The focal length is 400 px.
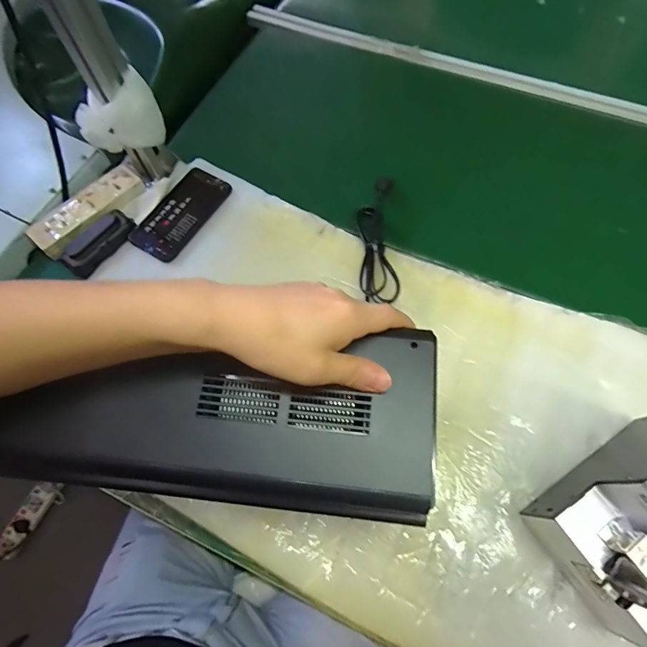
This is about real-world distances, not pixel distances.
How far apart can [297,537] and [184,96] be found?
0.755 metres

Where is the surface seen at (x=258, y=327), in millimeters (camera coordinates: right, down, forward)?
(-41, 2, 250)

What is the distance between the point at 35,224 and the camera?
0.572 m

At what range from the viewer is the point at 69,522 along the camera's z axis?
1.185 metres

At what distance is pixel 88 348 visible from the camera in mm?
252

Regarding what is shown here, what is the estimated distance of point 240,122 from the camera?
770 mm

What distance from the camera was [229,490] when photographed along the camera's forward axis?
0.928ft

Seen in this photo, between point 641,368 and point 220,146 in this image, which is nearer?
point 641,368

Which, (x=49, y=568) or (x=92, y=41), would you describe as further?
(x=49, y=568)

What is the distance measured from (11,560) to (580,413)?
1423mm

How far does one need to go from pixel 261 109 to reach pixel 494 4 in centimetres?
59.3

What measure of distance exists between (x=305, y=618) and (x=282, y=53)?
910 mm

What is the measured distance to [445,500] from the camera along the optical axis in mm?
437

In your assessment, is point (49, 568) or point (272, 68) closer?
point (272, 68)

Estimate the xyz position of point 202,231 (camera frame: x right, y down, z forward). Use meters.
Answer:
(-0.176, -0.134, 0.581)

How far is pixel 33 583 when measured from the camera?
1098mm

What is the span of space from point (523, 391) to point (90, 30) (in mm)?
609

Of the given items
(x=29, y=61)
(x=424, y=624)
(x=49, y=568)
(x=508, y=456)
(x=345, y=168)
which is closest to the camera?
(x=424, y=624)

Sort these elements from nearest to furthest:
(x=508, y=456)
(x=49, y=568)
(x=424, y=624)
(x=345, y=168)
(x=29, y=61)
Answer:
(x=424, y=624) → (x=508, y=456) → (x=29, y=61) → (x=345, y=168) → (x=49, y=568)

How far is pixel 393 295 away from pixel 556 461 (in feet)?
0.871

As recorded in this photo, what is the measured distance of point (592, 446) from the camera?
1.511ft

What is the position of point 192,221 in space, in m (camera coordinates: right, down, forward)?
(-0.190, -0.148, 0.581)

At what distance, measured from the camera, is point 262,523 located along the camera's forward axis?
45.5 centimetres
